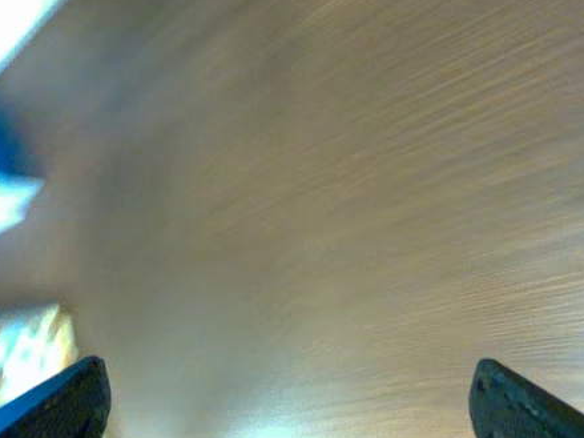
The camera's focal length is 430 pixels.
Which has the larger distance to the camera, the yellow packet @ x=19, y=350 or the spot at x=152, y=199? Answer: It would be the yellow packet @ x=19, y=350.
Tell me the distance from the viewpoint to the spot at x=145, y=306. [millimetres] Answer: Looks like 404 mm.
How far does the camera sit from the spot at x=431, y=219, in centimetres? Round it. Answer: Close to 28 cm.
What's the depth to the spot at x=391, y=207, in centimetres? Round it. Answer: 29 cm, roughly.
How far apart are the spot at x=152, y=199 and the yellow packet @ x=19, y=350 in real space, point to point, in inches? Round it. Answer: About 12 in, straight-line.
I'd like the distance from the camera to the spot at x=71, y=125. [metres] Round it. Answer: The spot at x=71, y=125 sits about 0.41 m away.
